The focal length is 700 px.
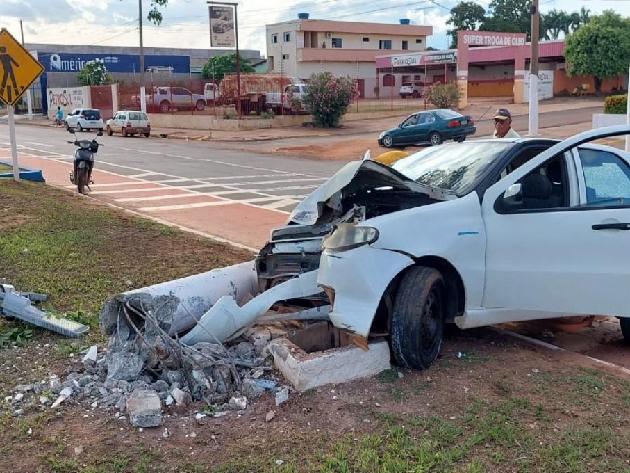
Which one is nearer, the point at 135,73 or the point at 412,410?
the point at 412,410

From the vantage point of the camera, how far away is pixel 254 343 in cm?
497

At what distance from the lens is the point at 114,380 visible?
14.5 ft

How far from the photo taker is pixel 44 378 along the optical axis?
4601 mm

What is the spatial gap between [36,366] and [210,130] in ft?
118

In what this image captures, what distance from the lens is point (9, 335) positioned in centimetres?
532

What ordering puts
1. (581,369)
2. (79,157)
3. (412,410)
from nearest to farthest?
(412,410) < (581,369) < (79,157)

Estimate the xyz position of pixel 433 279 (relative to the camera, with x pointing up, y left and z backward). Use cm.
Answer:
(-28, -77, -462)

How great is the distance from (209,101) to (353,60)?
79.4 feet

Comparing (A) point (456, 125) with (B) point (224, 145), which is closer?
(A) point (456, 125)

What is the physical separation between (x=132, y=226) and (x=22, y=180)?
6.58m

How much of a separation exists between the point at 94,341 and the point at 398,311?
236cm

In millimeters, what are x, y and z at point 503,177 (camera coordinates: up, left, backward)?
(448, -1419, -5330)

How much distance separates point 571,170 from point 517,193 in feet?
2.97

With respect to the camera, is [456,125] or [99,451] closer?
[99,451]

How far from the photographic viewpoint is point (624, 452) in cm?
372

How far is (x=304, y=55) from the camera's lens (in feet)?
208

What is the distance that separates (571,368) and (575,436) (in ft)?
3.75

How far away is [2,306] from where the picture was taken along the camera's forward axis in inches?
214

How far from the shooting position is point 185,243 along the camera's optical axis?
9261 mm

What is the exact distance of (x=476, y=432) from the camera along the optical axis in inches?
153

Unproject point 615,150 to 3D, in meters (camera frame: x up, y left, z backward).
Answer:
(0.72, -2.50, -5.92)

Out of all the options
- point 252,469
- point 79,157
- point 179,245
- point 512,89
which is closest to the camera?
point 252,469
